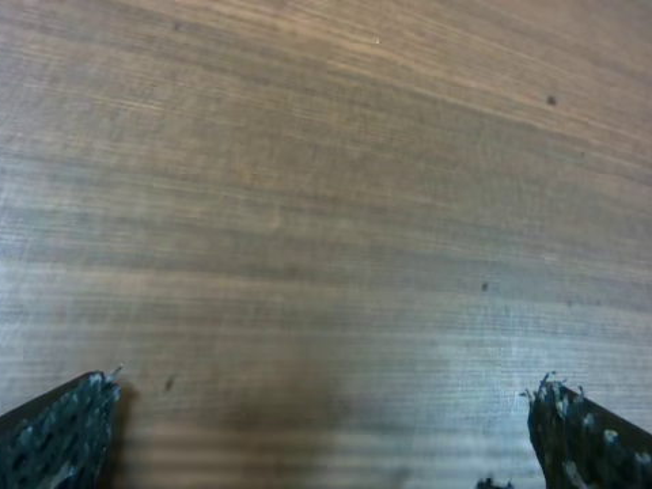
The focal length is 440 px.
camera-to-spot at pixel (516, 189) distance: 0.174 m
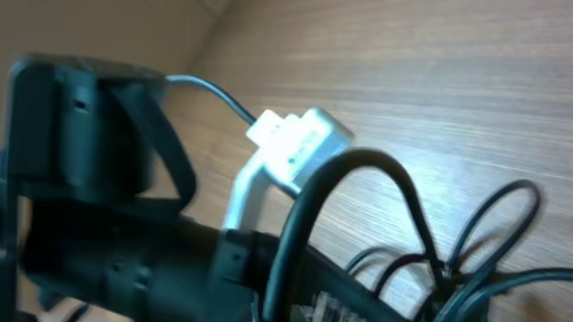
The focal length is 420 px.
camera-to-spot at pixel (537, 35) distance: 0.353 m
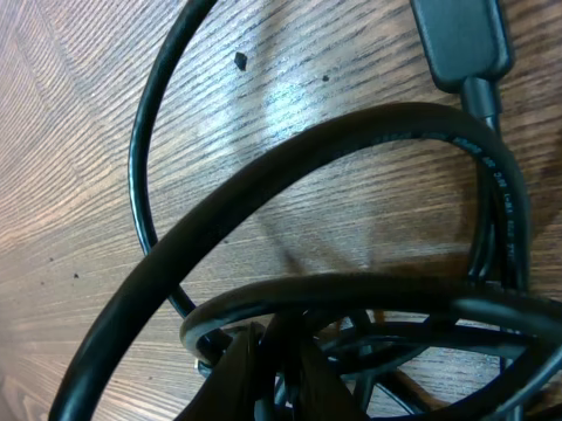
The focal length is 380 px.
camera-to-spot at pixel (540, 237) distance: 0.085 m
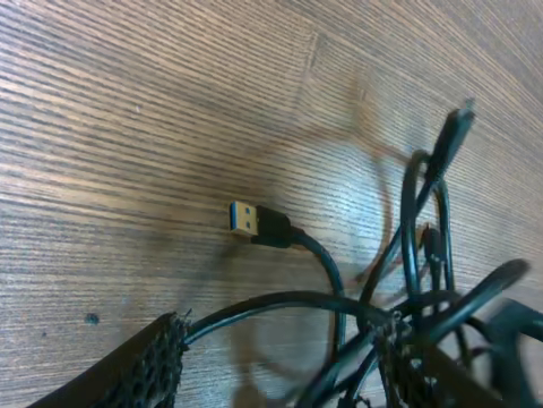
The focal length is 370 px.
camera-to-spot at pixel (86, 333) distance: 0.133 m
